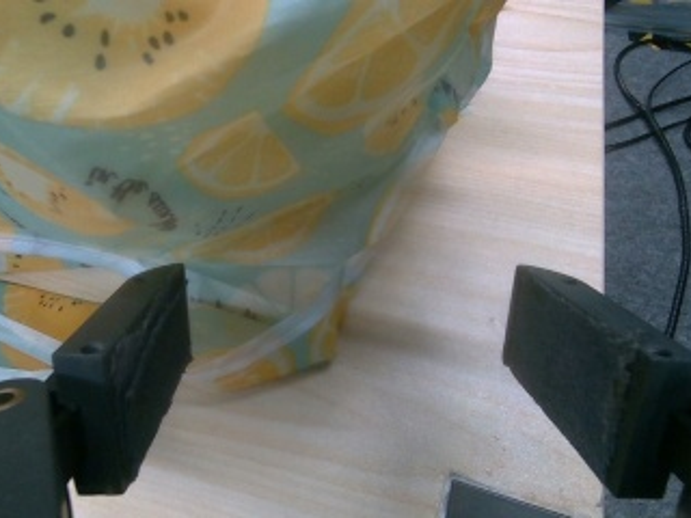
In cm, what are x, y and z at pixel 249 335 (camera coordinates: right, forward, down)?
(-3.1, 14.9, 2.5)

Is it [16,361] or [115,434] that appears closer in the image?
[115,434]

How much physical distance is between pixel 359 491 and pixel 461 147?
133 millimetres

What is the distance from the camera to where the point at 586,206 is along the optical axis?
18.1cm

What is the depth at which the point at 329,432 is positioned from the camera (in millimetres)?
145

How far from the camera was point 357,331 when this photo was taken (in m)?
0.161

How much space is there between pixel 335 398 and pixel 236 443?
0.034 m

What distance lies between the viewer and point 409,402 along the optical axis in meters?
0.149

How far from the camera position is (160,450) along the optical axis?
0.465 ft

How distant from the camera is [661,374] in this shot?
0.068 meters

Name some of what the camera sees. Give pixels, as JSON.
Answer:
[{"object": "bag", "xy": [115, 130]}]

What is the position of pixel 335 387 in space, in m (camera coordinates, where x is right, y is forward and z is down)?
(-0.003, 0.152, 0.042)

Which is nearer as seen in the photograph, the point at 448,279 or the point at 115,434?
the point at 115,434

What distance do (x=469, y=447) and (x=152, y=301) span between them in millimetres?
108

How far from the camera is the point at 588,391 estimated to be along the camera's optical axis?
7.9 centimetres

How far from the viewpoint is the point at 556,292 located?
86 mm
